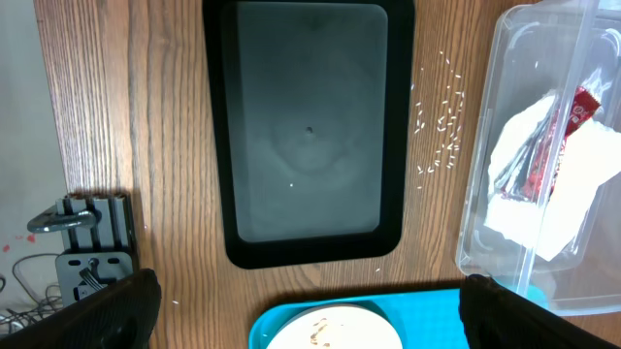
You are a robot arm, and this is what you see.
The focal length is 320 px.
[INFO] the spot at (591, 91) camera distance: 0.372 metres
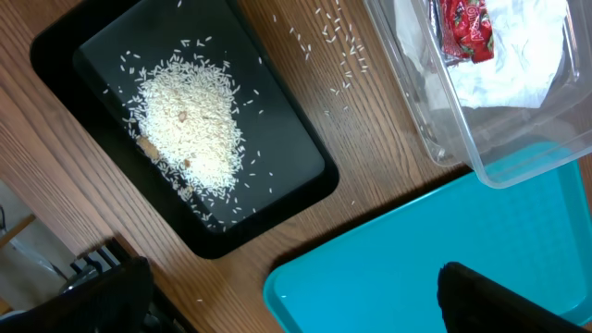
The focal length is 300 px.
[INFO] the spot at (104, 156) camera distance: 0.335 metres
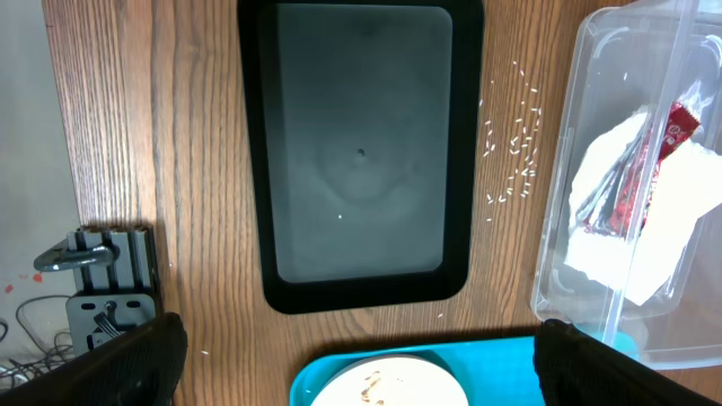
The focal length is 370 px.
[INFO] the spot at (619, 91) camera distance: 0.353 metres
